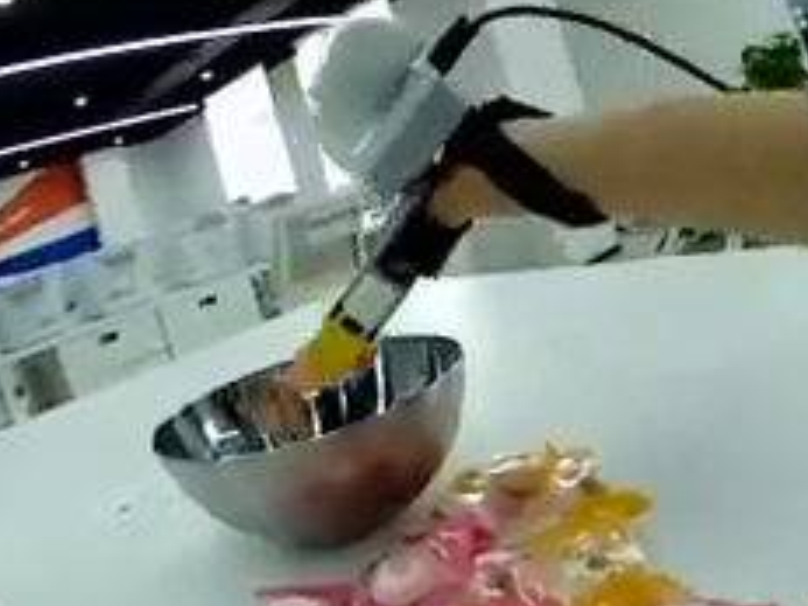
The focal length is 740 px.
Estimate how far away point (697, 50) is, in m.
4.74
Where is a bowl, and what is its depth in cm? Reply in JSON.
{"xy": [302, 467], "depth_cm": 36.1}
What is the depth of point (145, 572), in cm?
44.2
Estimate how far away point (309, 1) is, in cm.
575.8
